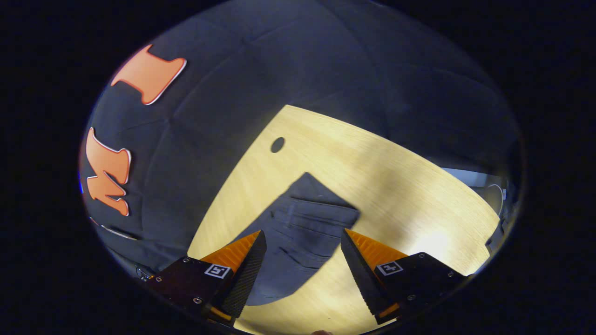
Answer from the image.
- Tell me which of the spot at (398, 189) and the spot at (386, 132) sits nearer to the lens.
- The spot at (398, 189) is closer.
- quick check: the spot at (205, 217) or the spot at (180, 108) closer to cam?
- That would be the spot at (180, 108).
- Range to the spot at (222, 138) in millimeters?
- 411mm, roughly.
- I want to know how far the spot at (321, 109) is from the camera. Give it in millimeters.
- 515mm.
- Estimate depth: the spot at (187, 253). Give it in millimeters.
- The depth is 591mm.
